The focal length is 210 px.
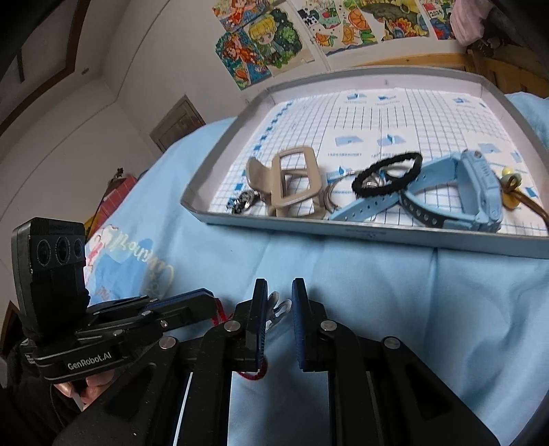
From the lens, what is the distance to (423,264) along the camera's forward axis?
0.327 ft

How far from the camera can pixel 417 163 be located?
0.10 meters

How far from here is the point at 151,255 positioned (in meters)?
0.23

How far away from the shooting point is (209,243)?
206mm

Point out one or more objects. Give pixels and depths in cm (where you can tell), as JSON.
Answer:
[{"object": "grey tray", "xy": [377, 237], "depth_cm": 11.2}, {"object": "small clear hair clip", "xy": [278, 307]}, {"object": "black hair tie", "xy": [387, 174]}, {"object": "light blue watch", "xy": [473, 192]}]

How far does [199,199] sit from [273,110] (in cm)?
18.3

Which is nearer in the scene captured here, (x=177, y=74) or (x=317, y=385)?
(x=317, y=385)

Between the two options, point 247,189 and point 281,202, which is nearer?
point 281,202

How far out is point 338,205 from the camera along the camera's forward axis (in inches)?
5.87

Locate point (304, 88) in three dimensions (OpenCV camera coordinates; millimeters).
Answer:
(43, -218, 266)

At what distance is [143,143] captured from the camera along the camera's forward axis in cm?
194.6

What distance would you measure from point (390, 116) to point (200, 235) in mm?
243

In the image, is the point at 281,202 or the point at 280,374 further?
the point at 281,202

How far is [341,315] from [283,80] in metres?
1.13

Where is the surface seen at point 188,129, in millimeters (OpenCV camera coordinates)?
(-719, -845, 1495)

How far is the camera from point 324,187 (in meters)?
0.16

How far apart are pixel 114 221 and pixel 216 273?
0.37m

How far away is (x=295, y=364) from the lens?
0.343ft
